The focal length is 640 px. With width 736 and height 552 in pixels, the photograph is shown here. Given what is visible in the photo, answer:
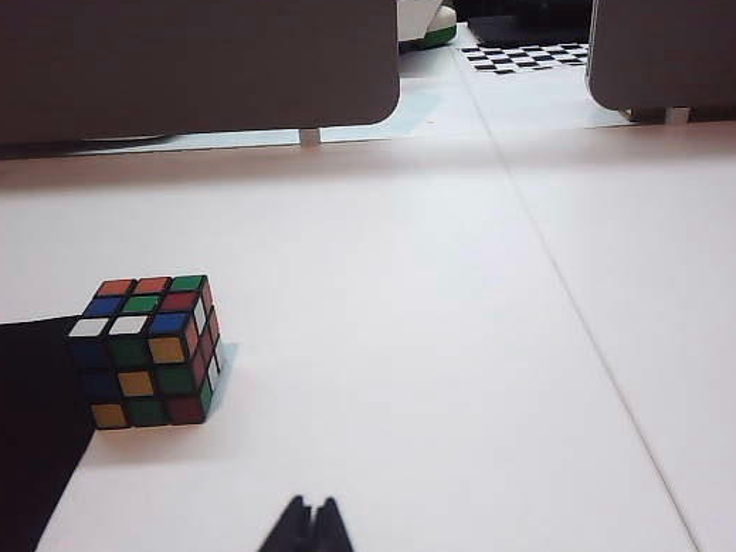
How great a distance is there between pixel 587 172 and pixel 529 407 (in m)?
0.34

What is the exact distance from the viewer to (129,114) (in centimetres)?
69.0

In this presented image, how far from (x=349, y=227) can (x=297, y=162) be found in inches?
6.78

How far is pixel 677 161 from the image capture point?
60.8cm

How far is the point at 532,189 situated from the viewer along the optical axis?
22.51 inches

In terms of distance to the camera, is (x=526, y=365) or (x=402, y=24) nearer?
(x=526, y=365)

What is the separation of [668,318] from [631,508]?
0.15 metres

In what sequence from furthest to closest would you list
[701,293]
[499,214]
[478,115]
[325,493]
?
[478,115]
[499,214]
[701,293]
[325,493]

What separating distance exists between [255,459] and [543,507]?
0.442 ft

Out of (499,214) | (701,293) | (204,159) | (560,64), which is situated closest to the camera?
(701,293)

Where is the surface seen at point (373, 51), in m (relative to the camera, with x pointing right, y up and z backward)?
(0.006, 0.227, -0.654)

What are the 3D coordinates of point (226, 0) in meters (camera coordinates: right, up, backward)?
(-0.137, 0.266, -0.629)

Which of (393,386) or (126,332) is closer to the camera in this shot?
(126,332)

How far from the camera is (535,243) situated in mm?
486

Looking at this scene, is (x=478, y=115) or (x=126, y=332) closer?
(x=126, y=332)

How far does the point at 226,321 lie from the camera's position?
1.375ft

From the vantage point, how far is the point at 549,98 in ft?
2.67

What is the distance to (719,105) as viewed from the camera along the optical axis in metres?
0.68

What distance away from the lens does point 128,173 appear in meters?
0.67

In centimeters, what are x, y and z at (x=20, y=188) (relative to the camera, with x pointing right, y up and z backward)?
(-34.6, 8.8, -65.0)

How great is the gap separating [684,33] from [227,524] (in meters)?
0.63

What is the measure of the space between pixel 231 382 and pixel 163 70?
425mm

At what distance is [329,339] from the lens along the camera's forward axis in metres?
0.40
